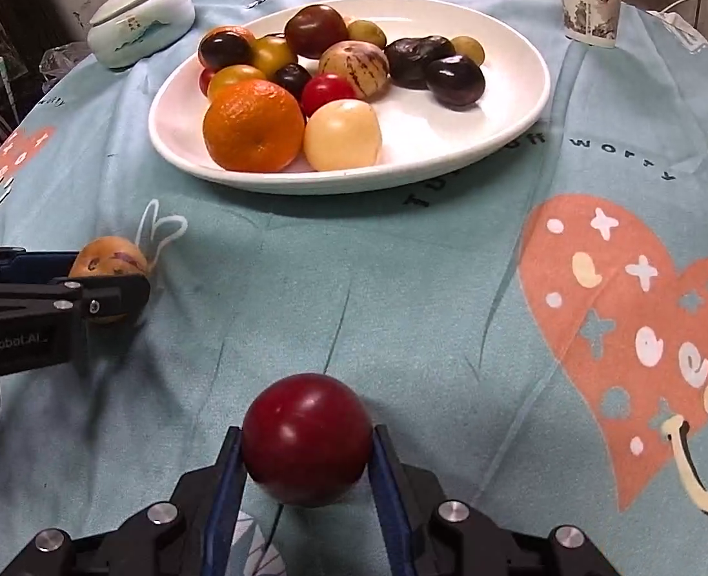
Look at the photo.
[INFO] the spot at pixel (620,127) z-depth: 20.4 cm
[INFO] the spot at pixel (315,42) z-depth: 21.5 cm
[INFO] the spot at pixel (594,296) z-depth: 14.9 cm
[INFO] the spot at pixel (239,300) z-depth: 16.8 cm
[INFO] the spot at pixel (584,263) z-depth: 15.7 cm
